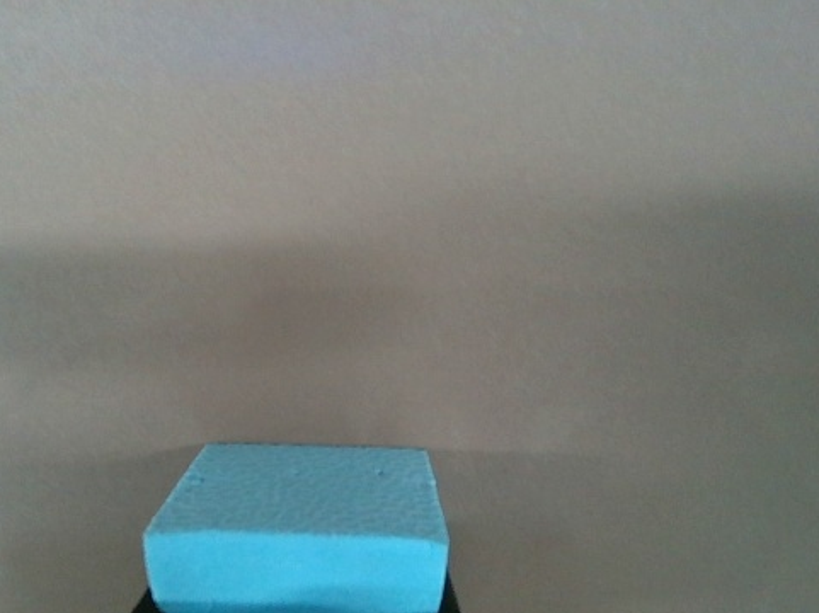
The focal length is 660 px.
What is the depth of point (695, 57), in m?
0.14
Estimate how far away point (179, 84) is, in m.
0.15
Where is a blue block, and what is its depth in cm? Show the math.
Position in the image: (298, 557)
Endpoints: (157, 602), (438, 602)
Size in pixels = 438 − 157 = 281 px
True size ≈ 5.4 cm
Depth = focal length × true size ÷ size in pixels = 660 × 5.4 ÷ 281 = 12.7 cm
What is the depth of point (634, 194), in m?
0.15
